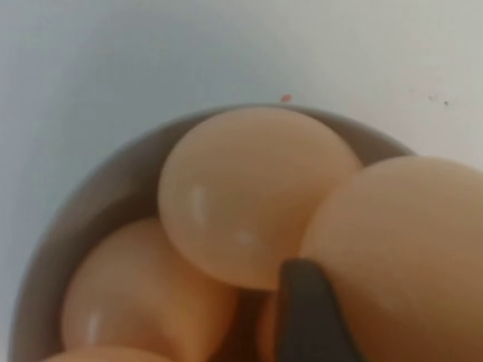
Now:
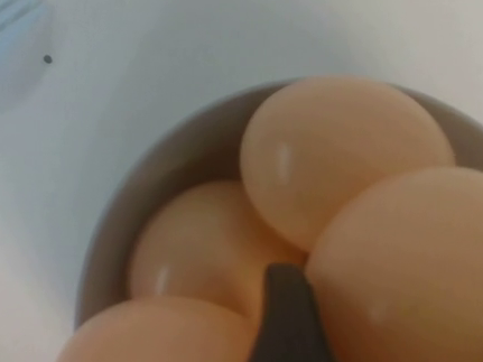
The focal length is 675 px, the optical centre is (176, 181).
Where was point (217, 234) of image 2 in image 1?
[139, 278]
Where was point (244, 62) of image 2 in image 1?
[162, 93]
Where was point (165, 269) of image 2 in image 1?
[91, 321]
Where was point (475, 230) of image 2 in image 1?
[355, 255]
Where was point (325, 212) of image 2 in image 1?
[233, 245]
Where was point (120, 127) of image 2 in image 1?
[48, 174]
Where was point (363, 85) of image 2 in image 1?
[258, 112]
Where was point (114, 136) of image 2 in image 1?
[43, 184]
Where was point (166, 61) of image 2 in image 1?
[85, 102]
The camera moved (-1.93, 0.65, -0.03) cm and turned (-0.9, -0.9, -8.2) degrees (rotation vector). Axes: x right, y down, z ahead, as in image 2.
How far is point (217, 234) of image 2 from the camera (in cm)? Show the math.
In image 1: (139, 278)
Lens distortion: small
Corrected for the turn = (139, 278) rotated by (0.9, 0.9, 8.2) degrees = (137, 262)
Shift in x = 137 - 217 = -80 px
Pixels from centre = 137 - 176 = -39 px
Depth = (focal length * move right - pixels from centre * move ahead) / shift = (675 * (-1.93) - (-39) * (-0.03)) / (-80) = (-1302.75 - 1.17) / (-80) = -1303.92 / (-80) = 16.3 cm
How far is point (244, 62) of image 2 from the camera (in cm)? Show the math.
In image 1: (162, 93)
Lens distortion: small
Corrected for the turn = (162, 93) rotated by (0.9, 0.9, 8.2) degrees = (186, 82)
Shift in x = 186 - 244 = -58 px
Pixels from centre = 186 - 176 = 10 px
Depth = (focal length * move right - pixels from centre * move ahead) / shift = (675 * (-1.93) - 10 * (-0.03)) / (-58) = (-1302.75 - (-0.3)) / (-58) = -1302.45 / (-58) = 22.5 cm
